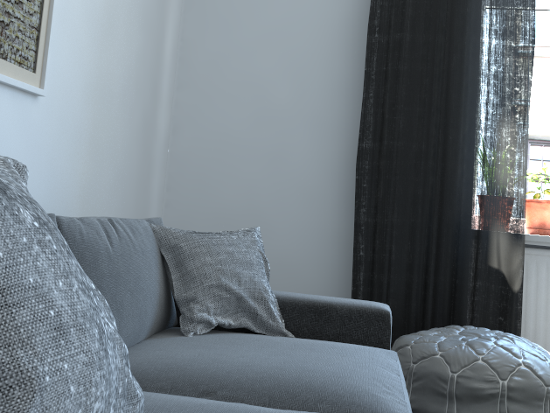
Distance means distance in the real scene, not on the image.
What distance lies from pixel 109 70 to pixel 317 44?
1325 mm

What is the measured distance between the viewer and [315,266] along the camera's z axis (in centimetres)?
395

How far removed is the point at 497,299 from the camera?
372 centimetres

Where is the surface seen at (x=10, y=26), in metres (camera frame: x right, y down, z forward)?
(-0.77, -0.52, 2.15)

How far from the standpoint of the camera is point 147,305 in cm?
225

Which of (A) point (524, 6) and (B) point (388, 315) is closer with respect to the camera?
(B) point (388, 315)

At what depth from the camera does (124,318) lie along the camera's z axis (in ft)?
6.72

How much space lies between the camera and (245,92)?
4.01 metres

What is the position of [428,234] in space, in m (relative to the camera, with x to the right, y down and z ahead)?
(0.72, 0.12, 3.75)

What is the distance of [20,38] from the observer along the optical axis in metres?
2.22

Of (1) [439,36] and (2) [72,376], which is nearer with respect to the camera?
(2) [72,376]

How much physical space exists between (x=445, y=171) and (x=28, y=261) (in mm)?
3005

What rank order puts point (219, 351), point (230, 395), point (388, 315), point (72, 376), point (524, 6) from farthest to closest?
point (524, 6) > point (388, 315) > point (219, 351) > point (230, 395) > point (72, 376)

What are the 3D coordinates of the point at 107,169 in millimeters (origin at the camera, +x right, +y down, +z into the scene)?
(-686, -151, 3131)

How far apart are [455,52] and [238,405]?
8.60 feet

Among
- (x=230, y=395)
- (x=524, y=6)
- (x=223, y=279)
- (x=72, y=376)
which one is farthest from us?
(x=524, y=6)

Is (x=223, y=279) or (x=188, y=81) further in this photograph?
(x=188, y=81)

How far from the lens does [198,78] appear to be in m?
4.04

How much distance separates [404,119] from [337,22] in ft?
2.09

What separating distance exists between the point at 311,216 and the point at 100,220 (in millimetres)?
1986

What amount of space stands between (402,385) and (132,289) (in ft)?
2.50

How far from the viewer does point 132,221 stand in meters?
2.36

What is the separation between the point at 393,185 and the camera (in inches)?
147
